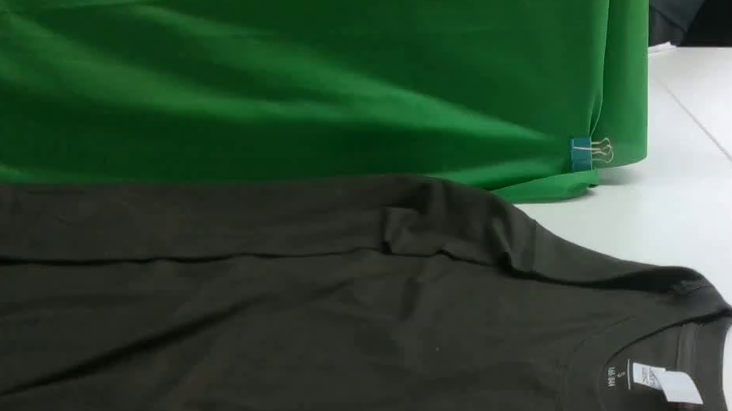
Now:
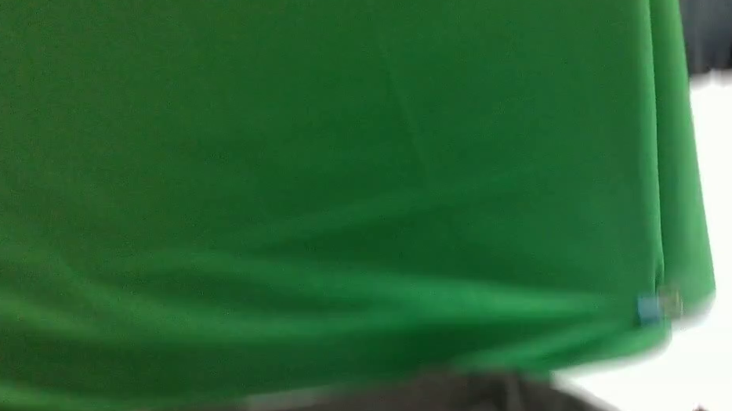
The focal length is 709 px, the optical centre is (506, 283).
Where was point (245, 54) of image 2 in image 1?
out of view
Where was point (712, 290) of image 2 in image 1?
[643, 155]
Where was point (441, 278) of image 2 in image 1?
[385, 78]
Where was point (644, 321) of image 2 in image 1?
[575, 164]
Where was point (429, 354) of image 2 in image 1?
[359, 163]
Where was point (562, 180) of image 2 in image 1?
out of view
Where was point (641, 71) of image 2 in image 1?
out of view
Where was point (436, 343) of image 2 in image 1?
[369, 152]
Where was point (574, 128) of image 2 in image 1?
out of view
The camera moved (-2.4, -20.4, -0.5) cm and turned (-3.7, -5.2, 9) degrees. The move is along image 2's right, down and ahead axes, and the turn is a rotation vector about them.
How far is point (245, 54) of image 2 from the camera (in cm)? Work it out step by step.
Match in image 1: out of view, so can't triangulate
Depth by eye ~ 53.2 cm
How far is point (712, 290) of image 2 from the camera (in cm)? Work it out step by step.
Match in image 1: (643, 155)
Lens distortion: small
Corrected for the turn = (643, 155) rotated by (3.7, 5.2, -9) degrees = (687, 78)
Disparity in y = 78 - 290 = -212 px
Pixels from centre = 78 - 283 = -205 px
Depth = (focal length * move down - pixels from centre * move ahead) / disparity = (709 * (-20.4) - (-205) * (-0.5)) / (-212) = (-14463.6 - 102.5) / (-212) = -14566.1 / (-212) = 68.7 cm
